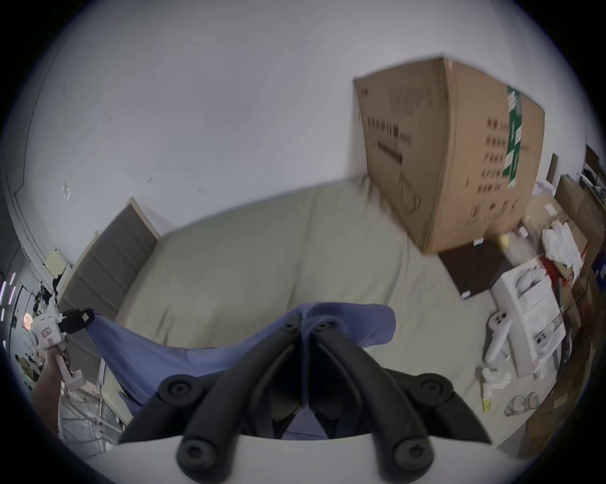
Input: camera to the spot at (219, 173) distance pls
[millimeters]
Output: 860 mm
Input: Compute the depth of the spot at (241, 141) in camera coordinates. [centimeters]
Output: 75.9 cm
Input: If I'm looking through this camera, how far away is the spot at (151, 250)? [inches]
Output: 38.8 in
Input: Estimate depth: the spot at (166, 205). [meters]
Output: 0.952 m
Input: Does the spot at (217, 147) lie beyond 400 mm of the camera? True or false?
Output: True
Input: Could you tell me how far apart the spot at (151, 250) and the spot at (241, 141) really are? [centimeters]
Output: 98.7 cm
